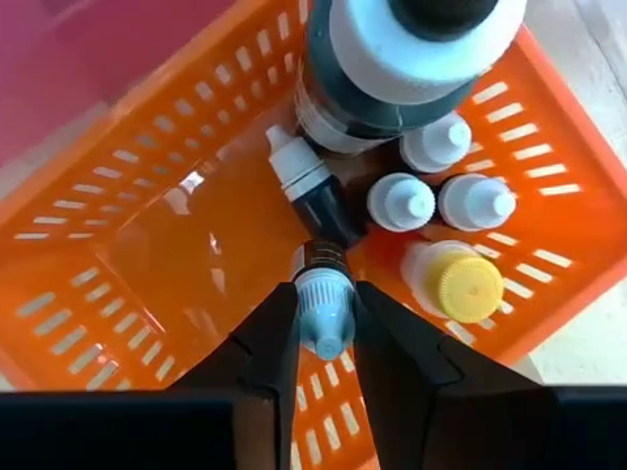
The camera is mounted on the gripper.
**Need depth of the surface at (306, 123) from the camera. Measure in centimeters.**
12.2

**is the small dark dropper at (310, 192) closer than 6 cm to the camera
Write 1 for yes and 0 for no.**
0

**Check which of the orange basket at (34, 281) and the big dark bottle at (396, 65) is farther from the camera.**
orange basket

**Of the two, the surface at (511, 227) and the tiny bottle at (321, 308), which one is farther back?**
surface at (511, 227)

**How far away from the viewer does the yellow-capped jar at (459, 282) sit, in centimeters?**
10.0

